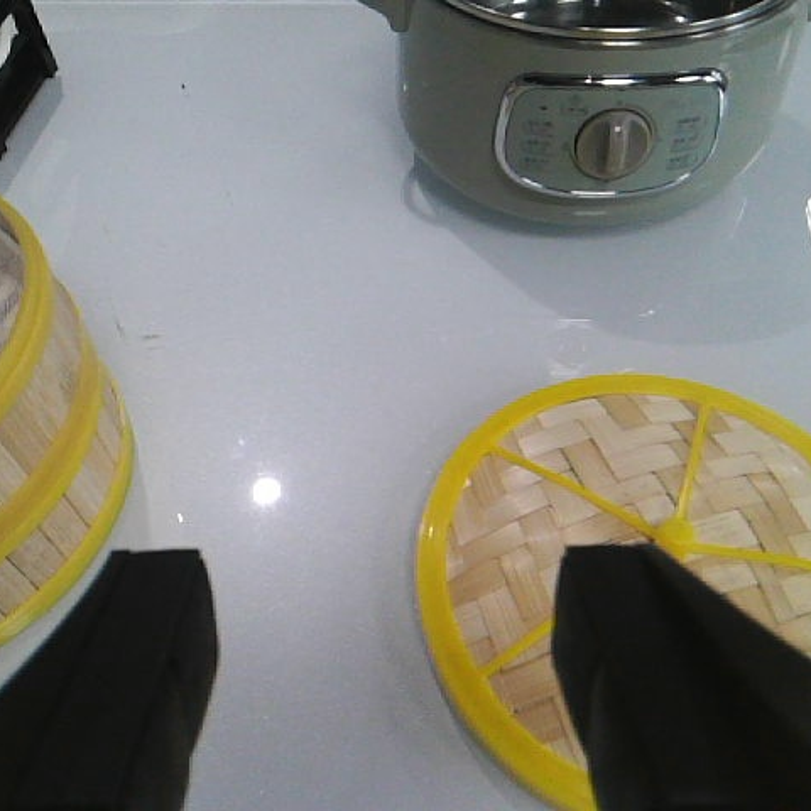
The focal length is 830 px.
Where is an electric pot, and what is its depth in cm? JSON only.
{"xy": [561, 110], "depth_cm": 44.3}
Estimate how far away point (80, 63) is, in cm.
69.2
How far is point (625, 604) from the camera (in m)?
0.095
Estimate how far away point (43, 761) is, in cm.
7.2
